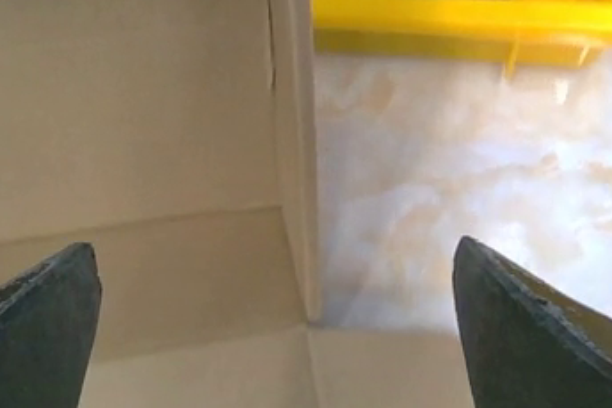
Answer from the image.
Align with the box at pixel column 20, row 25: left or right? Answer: Left.
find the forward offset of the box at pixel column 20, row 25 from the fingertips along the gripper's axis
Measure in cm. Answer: ~9.1 cm.
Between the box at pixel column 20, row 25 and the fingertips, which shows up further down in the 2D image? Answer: The fingertips.
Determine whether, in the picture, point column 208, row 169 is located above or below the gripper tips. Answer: Above.
